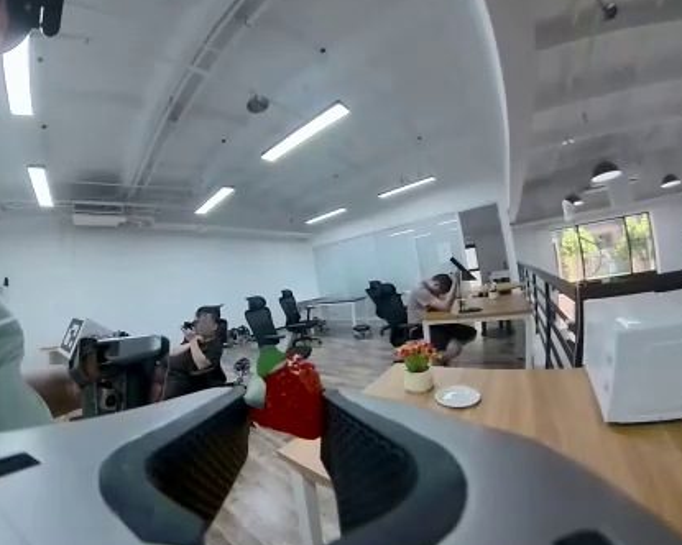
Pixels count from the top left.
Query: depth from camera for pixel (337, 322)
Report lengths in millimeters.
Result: 6446 millimeters
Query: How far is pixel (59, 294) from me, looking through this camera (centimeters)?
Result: 258.5 centimeters
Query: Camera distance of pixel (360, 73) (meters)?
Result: 2.621 meters
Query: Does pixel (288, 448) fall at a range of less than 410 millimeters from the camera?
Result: No
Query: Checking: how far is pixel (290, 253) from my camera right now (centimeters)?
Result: 699.7 centimeters
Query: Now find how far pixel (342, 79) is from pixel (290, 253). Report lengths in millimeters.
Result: 4953 millimeters
